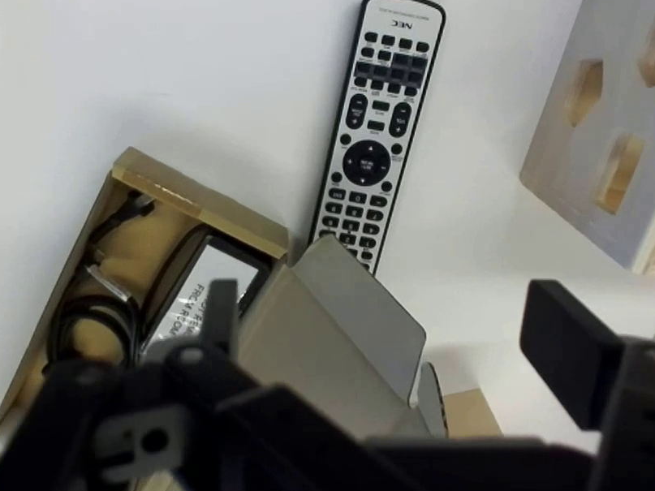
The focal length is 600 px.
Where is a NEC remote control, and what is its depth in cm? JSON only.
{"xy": [402, 19], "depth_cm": 34.4}
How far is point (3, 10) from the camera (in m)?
0.36
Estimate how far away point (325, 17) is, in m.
0.36
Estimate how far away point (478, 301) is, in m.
0.43
